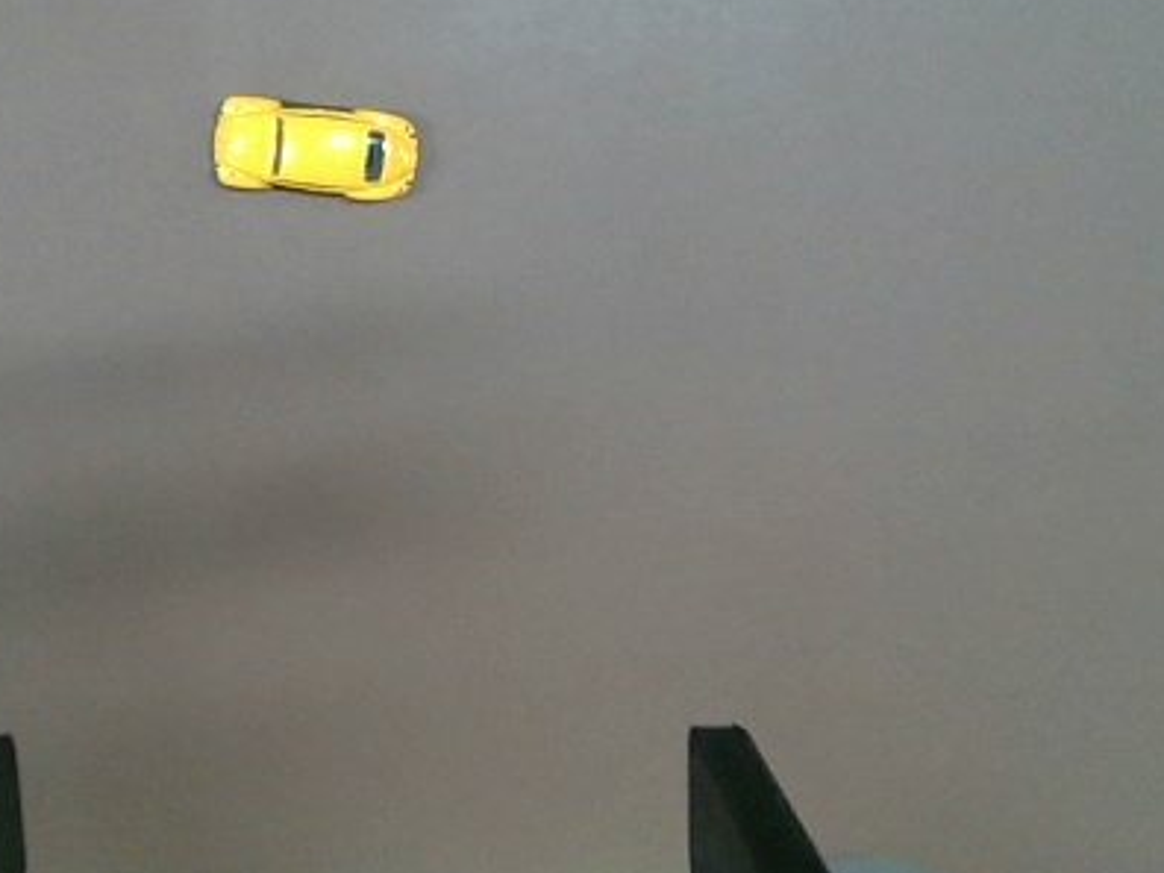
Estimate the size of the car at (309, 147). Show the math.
Actual span ≈ 10.2 cm
Edges: (217, 139), (416, 158)
Span in the image = √((416 - 217)² + (158 - 139)²) = 200 px
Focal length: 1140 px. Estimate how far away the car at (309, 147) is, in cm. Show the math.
Distance from the camera = focal length · actual span / span in the image = 1140 · 10.2 / 200 = 58.1 cm
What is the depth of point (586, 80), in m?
0.596
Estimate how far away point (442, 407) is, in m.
0.629
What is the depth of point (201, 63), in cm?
60.4
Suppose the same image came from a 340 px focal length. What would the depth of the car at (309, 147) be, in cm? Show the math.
Distance from the camera = focal length · actual span / span in the image = 340 · 10.2 / 200 = 17.3 cm
